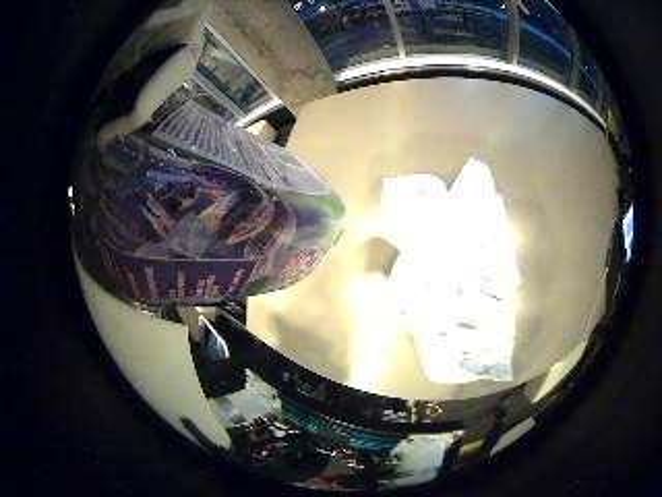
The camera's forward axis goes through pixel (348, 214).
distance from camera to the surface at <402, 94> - 44.1 centimeters
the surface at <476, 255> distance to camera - 21.3 centimeters
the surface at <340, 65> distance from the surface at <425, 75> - 109.0 centimeters
